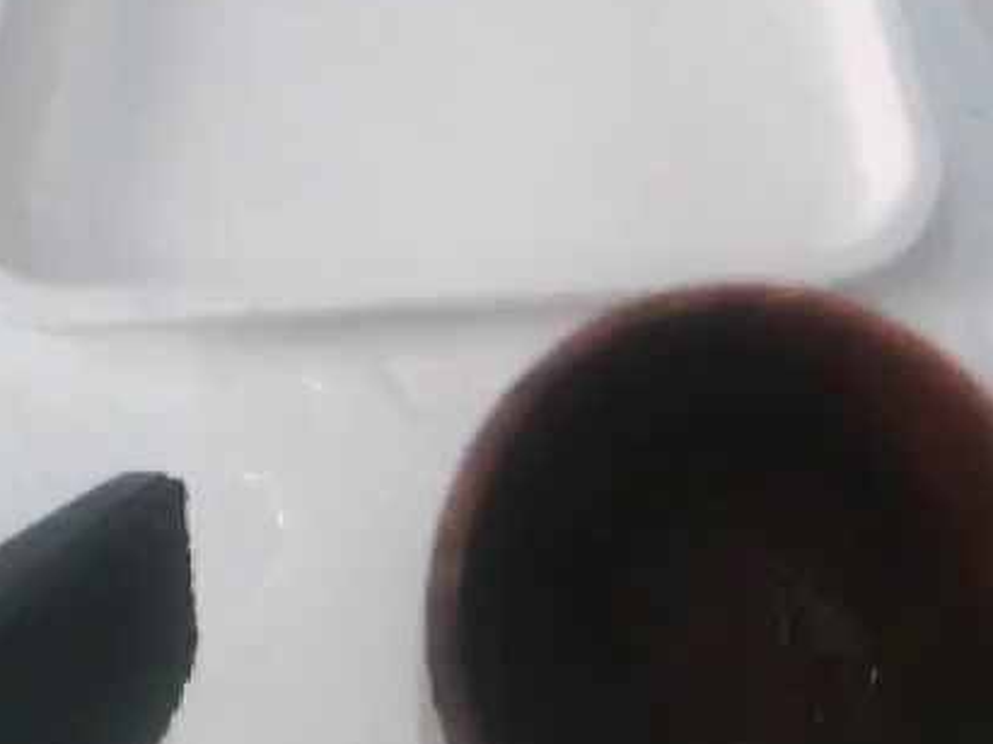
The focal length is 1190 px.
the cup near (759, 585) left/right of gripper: right
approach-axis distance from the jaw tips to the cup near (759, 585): 0.047 metres
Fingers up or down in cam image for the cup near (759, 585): down
